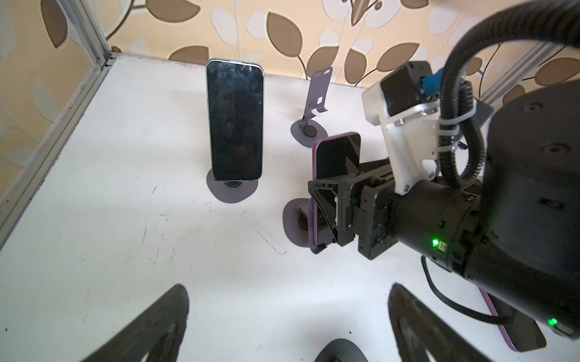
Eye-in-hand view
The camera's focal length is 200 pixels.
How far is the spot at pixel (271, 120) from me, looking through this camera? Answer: Somewhere near 0.458 metres.
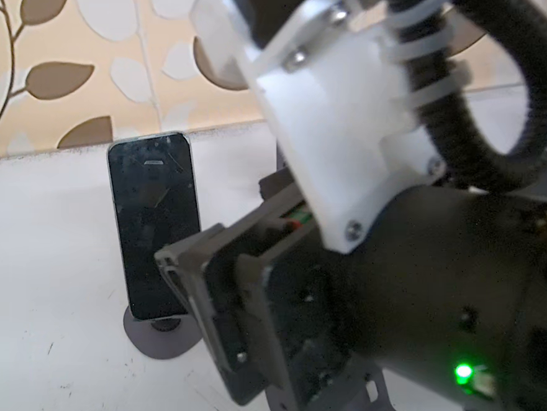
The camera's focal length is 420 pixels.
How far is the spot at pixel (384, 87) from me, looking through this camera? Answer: Somewhere near 0.133 metres.
